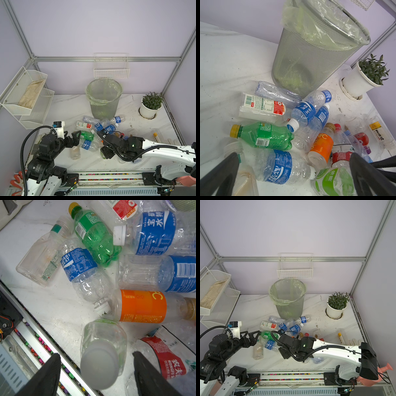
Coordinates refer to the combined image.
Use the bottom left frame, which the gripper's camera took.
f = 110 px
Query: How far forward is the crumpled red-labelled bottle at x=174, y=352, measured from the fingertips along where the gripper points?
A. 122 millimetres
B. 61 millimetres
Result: B
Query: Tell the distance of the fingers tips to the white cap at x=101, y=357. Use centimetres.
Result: 0.9 centimetres
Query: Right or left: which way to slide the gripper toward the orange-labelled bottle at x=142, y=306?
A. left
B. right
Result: B
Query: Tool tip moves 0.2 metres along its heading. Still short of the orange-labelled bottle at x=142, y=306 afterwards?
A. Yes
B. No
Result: B
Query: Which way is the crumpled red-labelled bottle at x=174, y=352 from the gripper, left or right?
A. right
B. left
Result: A
